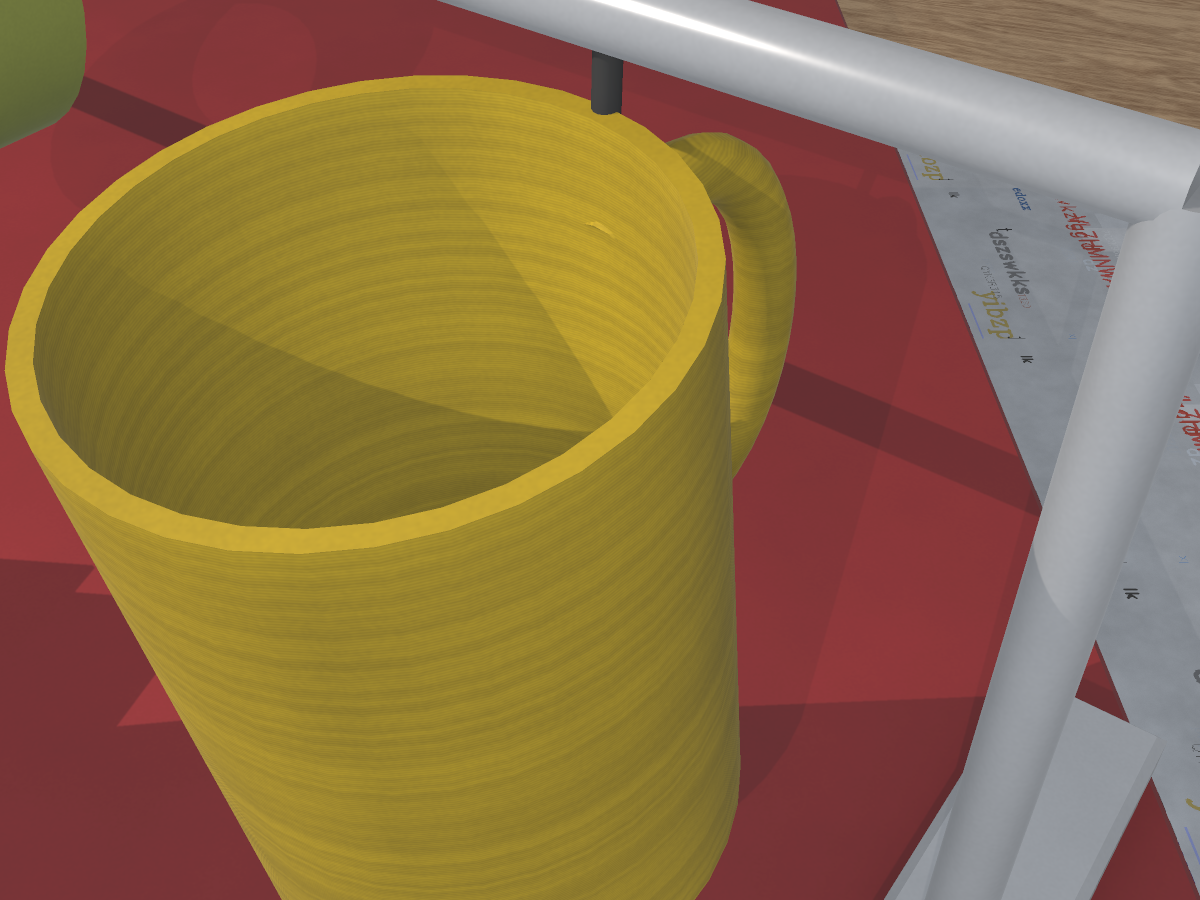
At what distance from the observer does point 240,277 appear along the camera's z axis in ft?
0.64

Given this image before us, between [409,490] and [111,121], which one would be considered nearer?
[409,490]

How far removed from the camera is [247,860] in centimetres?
26.8

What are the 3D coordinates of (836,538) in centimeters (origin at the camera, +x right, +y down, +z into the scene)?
(5.7, 2.1, 34.0)

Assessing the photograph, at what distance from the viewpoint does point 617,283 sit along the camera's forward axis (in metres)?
0.19

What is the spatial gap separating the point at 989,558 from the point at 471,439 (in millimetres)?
157

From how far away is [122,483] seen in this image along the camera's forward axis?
17.8cm

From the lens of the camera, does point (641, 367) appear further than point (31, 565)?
No

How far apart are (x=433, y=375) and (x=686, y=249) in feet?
0.22

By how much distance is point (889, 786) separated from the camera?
285 millimetres

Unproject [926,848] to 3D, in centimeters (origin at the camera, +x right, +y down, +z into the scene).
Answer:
(6.0, 7.3, 26.0)

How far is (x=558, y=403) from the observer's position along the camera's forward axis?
0.22m

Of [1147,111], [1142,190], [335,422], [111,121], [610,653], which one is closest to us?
[1142,190]

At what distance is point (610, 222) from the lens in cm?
18.5

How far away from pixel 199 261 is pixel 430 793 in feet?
0.25

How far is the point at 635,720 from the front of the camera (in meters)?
0.17

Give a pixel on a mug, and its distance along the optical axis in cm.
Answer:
(408, 381), 22.0 cm

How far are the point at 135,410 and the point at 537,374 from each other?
0.201ft
